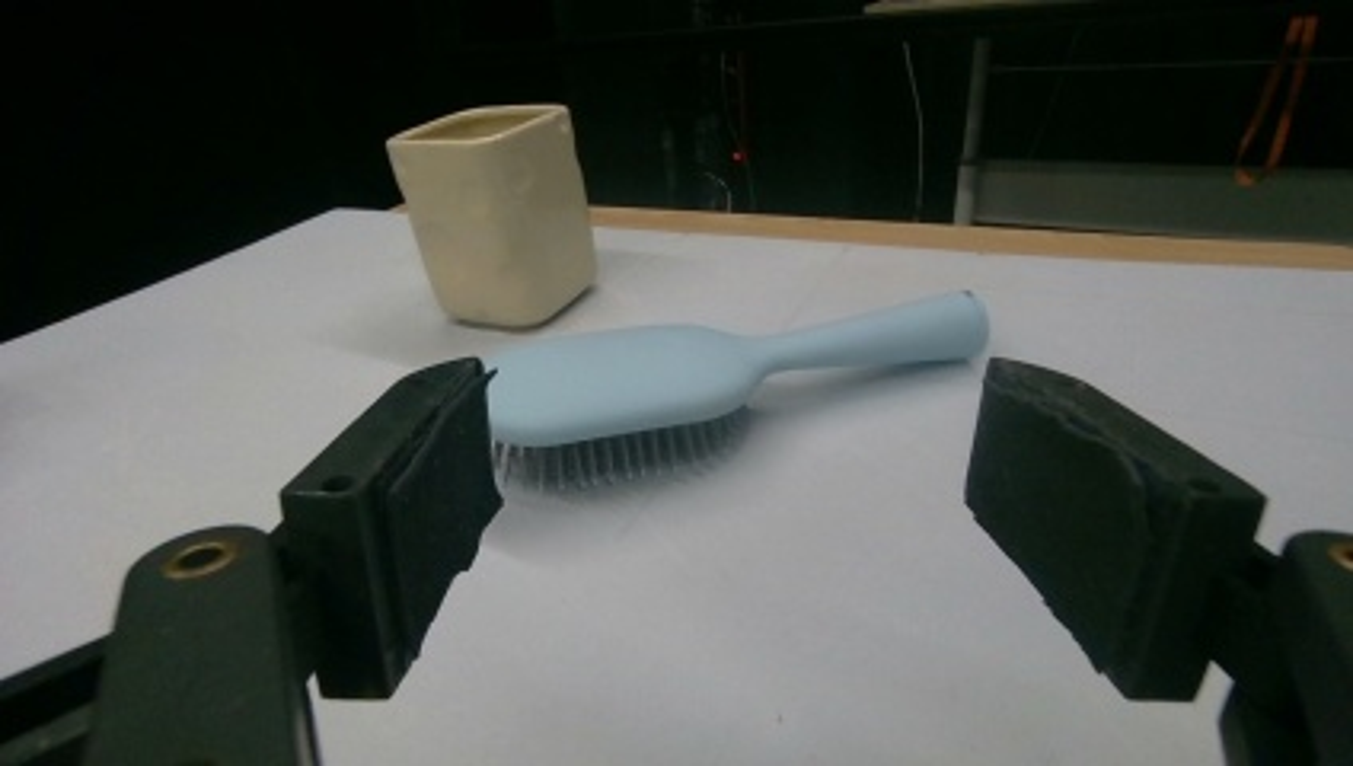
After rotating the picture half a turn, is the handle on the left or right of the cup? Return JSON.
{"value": "left"}
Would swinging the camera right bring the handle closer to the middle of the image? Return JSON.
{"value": "yes"}
